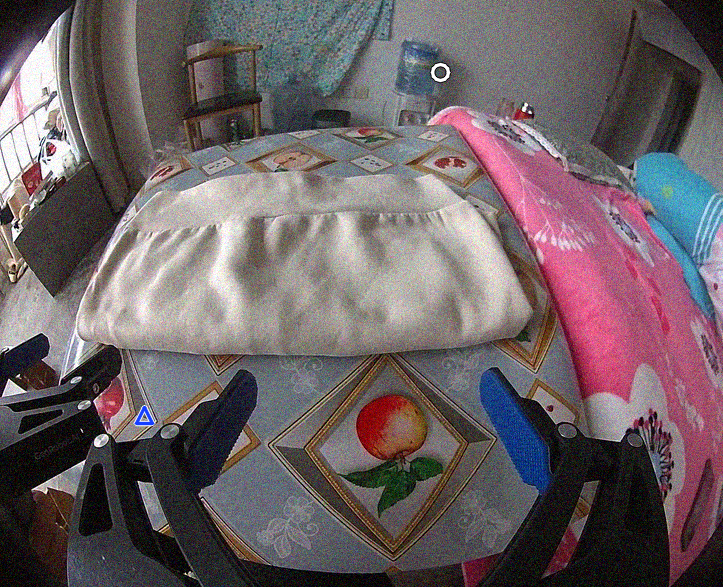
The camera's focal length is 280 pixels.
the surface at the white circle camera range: 54 inches.
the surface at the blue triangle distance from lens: 7 inches.
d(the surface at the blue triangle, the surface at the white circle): 83 inches.
